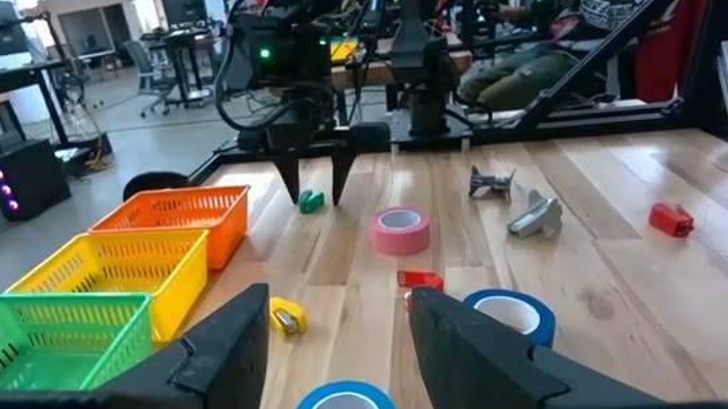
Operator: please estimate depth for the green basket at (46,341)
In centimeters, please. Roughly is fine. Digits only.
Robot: 37
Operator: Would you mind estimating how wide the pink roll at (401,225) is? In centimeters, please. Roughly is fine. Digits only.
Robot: 6
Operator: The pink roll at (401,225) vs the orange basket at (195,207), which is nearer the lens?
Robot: pink roll
